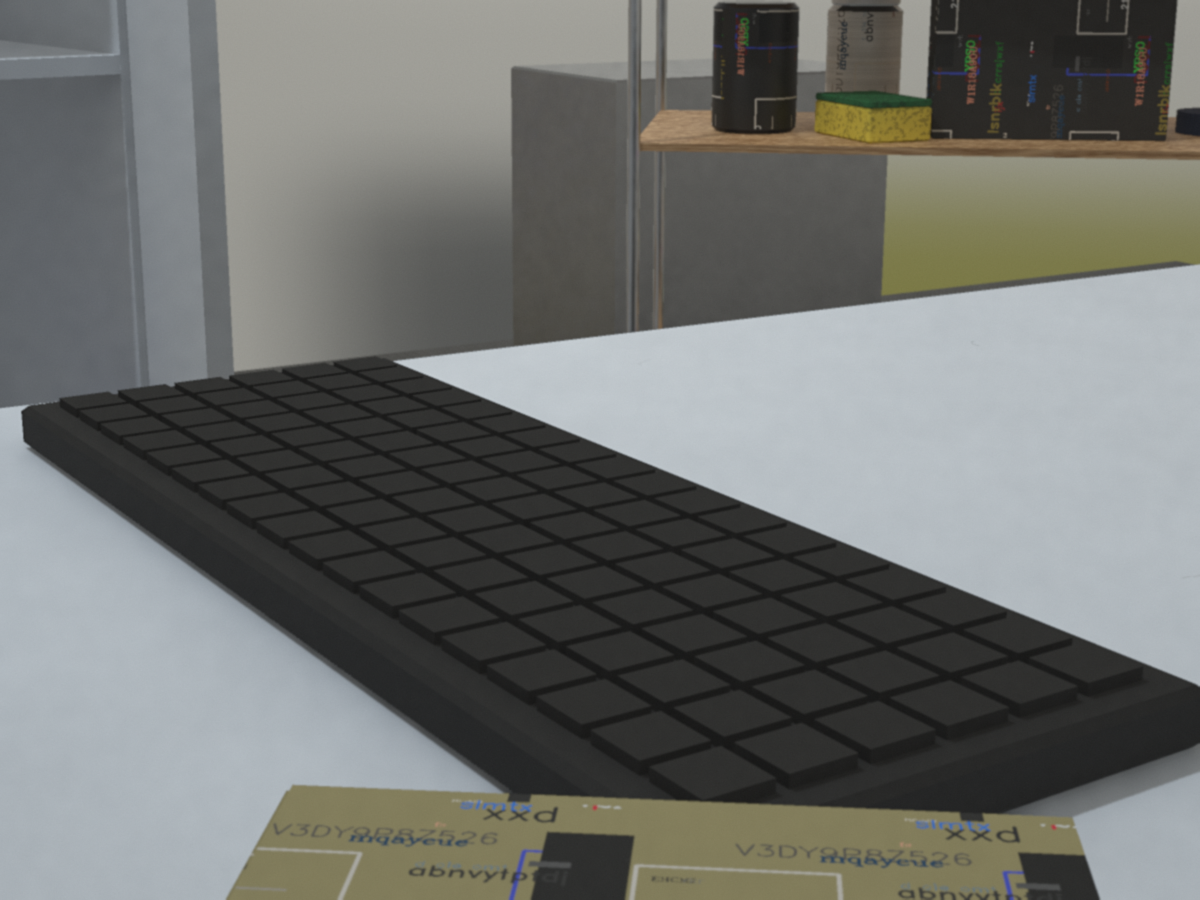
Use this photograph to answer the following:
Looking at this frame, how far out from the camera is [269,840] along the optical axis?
27.3 centimetres

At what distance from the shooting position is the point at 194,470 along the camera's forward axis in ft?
1.696

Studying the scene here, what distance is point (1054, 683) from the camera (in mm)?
374

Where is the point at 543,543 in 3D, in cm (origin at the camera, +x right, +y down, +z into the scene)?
(-1.4, 2.3, 45.7)

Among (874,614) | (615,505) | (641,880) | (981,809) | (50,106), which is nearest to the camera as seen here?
(641,880)

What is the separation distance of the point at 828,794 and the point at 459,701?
0.081 m

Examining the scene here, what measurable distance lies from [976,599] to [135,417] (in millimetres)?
275

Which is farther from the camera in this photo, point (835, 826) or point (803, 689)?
point (803, 689)

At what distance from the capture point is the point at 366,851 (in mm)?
270

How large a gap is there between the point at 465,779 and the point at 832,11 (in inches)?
57.00

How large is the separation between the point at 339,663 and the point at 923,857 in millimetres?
184

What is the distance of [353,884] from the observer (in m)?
0.260

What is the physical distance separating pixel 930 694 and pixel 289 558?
6.51 inches

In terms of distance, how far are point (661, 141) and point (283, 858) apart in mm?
1350

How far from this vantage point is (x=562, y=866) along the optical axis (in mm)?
265

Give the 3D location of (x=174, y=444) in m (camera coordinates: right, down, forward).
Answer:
(-0.122, -0.002, 0.543)

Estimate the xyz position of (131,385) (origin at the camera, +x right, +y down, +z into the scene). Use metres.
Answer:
(-0.331, -0.046, 1.336)

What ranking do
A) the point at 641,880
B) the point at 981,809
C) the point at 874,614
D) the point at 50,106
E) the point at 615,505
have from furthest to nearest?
1. the point at 50,106
2. the point at 615,505
3. the point at 874,614
4. the point at 981,809
5. the point at 641,880

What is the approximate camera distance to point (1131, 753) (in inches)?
14.62

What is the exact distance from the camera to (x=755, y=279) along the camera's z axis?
308.8cm

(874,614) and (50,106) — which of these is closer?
(874,614)

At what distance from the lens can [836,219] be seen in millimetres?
3144

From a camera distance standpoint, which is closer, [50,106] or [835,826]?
[835,826]
